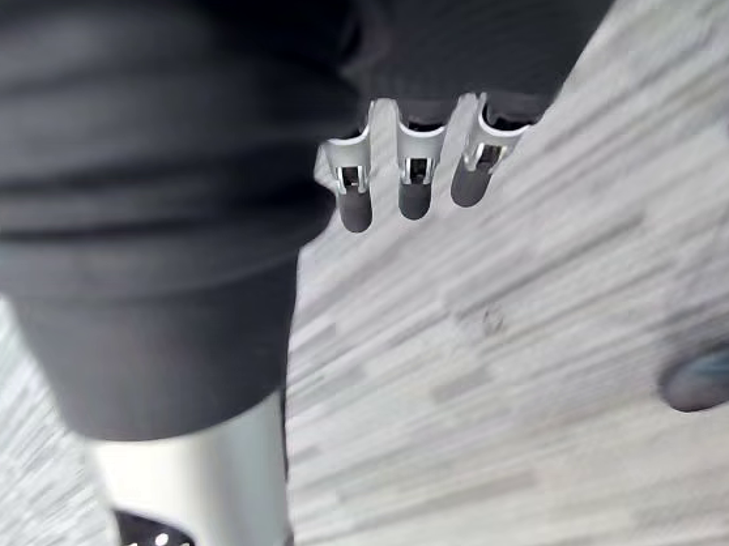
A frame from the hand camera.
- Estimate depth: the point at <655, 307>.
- approx. 50.9 cm
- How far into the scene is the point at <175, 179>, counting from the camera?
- approx. 5.1 cm
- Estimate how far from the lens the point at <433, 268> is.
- approx. 64.2 cm
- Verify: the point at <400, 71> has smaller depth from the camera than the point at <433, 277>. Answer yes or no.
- yes
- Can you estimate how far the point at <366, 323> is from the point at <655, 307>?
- approx. 43.4 cm
